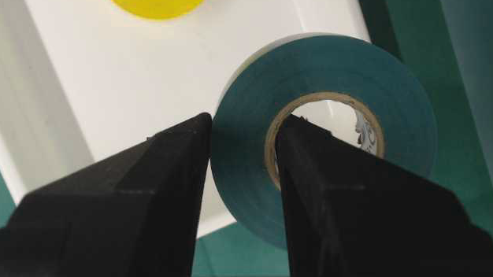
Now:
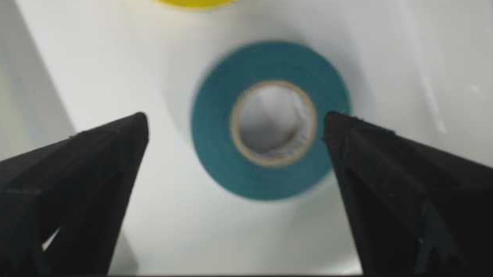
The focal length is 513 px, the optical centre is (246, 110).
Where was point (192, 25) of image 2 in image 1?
[154, 31]
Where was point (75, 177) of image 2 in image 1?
on the gripper
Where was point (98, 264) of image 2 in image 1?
on the gripper
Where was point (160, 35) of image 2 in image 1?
[131, 37]
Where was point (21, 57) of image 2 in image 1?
[32, 50]
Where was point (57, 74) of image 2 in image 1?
[57, 63]
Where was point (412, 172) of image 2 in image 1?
on the gripper
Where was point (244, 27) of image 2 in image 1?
[190, 33]
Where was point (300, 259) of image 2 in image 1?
hidden
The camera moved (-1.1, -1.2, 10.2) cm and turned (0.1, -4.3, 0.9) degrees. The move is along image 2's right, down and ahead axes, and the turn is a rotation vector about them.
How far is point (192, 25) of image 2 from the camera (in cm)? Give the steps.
Match in image 1: (154, 31)
Lens distortion: small
Corrected for the turn = (154, 31) rotated by (-0.1, 4.3, -0.9) degrees = (192, 34)
Disparity in y = 34 - 25 = 9 px, too small to triangulate
Estimated depth ≈ 22.4 cm
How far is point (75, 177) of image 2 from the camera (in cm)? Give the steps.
Match in image 1: it moves with the camera, so can't triangulate
Estimated depth ≈ 10.6 cm
